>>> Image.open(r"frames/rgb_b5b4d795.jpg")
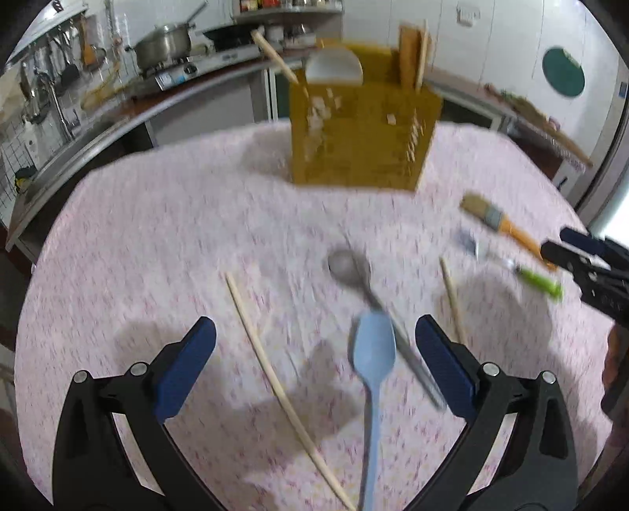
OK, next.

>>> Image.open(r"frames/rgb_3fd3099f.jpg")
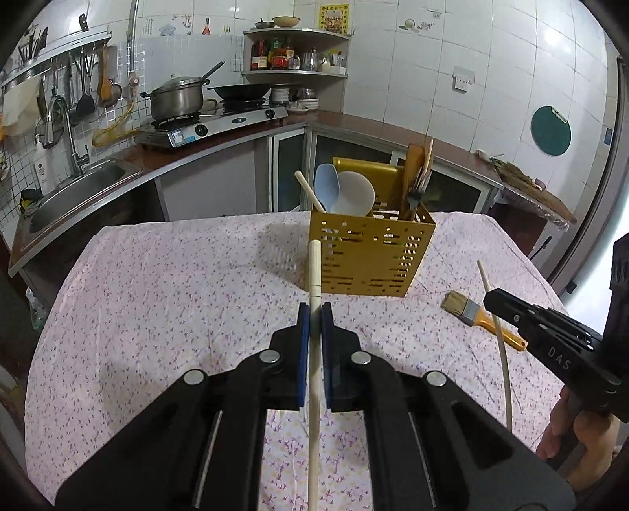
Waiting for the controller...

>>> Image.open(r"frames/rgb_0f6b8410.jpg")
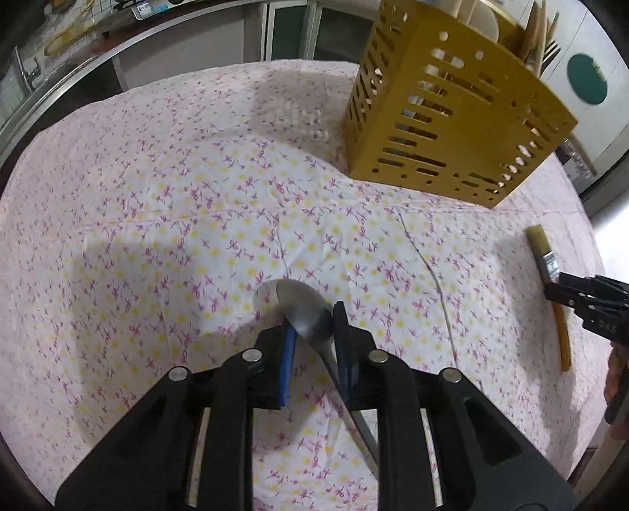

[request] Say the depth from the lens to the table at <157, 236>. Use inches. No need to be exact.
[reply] roughly 5 inches
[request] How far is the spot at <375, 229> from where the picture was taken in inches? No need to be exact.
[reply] roughly 6 inches
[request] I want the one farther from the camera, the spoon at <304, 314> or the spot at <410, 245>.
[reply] the spot at <410, 245>
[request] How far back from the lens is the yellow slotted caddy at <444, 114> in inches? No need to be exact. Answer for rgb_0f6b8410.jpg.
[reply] roughly 4 inches
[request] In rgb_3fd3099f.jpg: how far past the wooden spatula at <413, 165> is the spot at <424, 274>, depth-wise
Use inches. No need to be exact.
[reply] roughly 4 inches
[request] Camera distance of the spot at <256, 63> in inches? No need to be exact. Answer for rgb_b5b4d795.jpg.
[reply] roughly 32 inches
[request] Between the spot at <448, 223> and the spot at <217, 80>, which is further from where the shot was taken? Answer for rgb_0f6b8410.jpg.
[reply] the spot at <217, 80>
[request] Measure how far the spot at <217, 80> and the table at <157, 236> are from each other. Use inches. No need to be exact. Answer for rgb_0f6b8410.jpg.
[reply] roughly 8 inches
